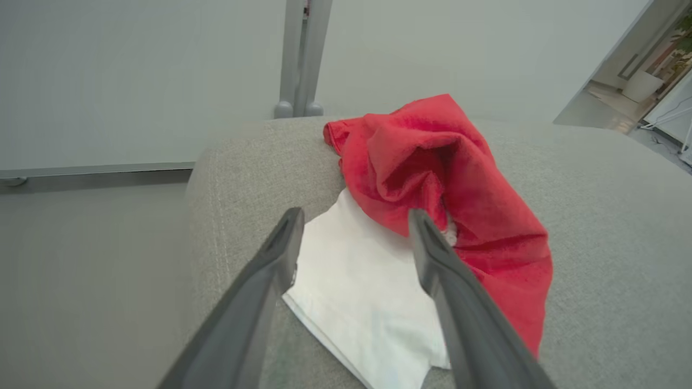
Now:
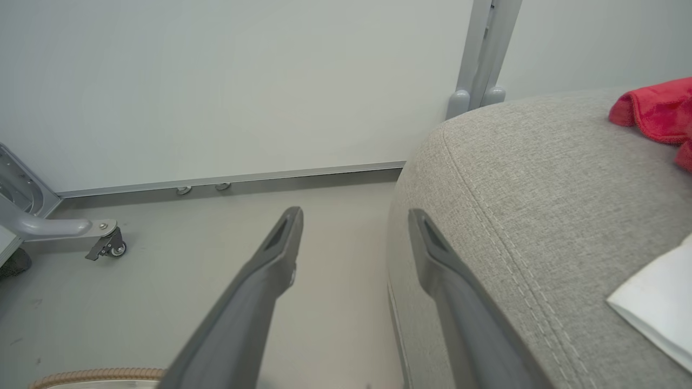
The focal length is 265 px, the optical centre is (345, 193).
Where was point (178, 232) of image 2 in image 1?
out of view
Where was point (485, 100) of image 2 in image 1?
[305, 113]
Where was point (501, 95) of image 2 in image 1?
[320, 110]
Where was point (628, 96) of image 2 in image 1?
[327, 125]
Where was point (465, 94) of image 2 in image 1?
[288, 105]
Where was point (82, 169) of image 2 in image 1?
out of view
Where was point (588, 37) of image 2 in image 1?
[379, 73]
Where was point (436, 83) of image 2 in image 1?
[260, 92]
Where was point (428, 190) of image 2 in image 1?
[194, 187]
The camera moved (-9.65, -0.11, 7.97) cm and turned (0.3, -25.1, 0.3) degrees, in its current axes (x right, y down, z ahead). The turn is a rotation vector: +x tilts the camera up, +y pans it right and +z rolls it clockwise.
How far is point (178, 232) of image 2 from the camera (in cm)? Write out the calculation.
In image 1: out of view, so can't triangulate
Depth ≈ 60.2 cm
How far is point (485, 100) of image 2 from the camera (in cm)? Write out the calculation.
In image 1: (305, 113)
Lens distortion: small
With the camera's turn undone = (305, 113) rotated by (-0.3, 25.1, -0.3) degrees = (423, 112)
Shift in x = 423 - 485 = -62 px
Pixels from centre = 423 - 345 = 78 px
Depth = (focal length · move right - pixels from centre · move ahead) / shift = (265 · (-9.65) - 78 · 7.97) / (-62) = (-2557.25 - 621.66) / (-62) = -3178.91 / (-62) = 51.3 cm
